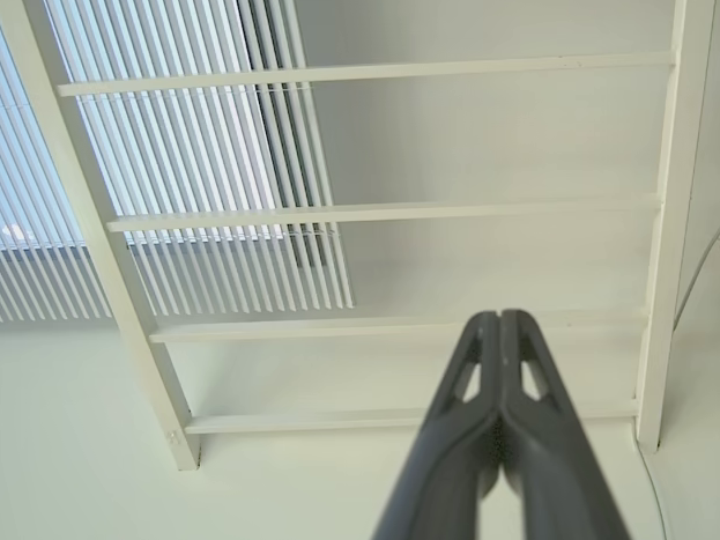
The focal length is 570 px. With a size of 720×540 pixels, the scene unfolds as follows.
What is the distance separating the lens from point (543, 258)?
1053 millimetres

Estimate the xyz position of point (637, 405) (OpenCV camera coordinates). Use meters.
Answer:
(0.471, 0.233, 0.887)

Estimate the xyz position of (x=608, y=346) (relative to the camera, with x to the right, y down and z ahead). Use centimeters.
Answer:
(45.6, 14.2, 97.1)

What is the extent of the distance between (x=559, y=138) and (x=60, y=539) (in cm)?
116.1

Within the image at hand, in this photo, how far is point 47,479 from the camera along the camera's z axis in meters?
1.190

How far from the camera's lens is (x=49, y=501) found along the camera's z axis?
1.172 meters

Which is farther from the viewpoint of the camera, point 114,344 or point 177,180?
point 114,344

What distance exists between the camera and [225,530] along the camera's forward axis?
106.2cm

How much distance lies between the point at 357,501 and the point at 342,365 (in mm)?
243

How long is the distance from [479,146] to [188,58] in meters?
0.473

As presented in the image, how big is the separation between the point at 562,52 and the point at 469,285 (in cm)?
44.9

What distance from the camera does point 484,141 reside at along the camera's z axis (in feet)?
3.253

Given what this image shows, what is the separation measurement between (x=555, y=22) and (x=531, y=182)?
0.893ft

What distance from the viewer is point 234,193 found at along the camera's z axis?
946 millimetres

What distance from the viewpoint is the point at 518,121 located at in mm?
962

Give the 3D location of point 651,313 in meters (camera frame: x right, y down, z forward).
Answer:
(0.444, 0.068, 0.796)

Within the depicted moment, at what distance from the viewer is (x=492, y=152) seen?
0.998m

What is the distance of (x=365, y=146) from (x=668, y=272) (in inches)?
22.36

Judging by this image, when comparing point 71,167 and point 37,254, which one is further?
point 37,254

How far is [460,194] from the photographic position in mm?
1048

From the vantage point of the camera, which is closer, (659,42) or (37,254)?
(659,42)
